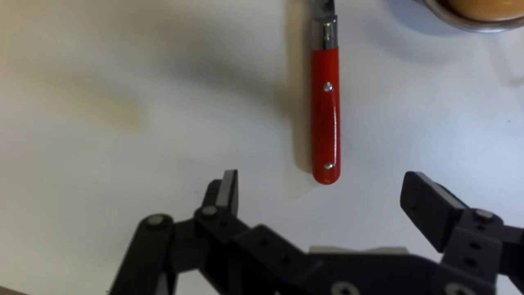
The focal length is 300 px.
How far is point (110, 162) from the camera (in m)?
0.193
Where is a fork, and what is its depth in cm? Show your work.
Location: (326, 119)
Edge pixels: (310, 92), (339, 92)
Apparent size = 339 - 310 = 29 px
True size ≈ 1.6 cm
Distance = focal length × true size / apparent size = 300 × 1.6 / 29 = 16.6 cm
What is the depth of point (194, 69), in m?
0.173
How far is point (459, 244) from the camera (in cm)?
9.3
